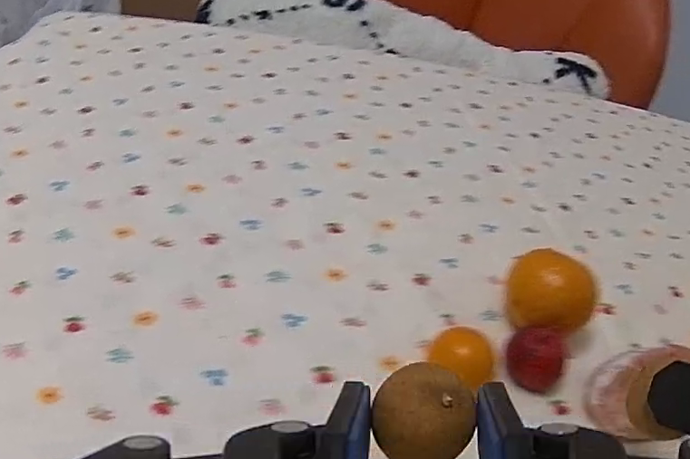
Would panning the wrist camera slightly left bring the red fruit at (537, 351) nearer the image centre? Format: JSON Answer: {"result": "no"}
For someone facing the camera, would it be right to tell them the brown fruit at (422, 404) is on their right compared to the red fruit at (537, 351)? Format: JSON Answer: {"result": "yes"}
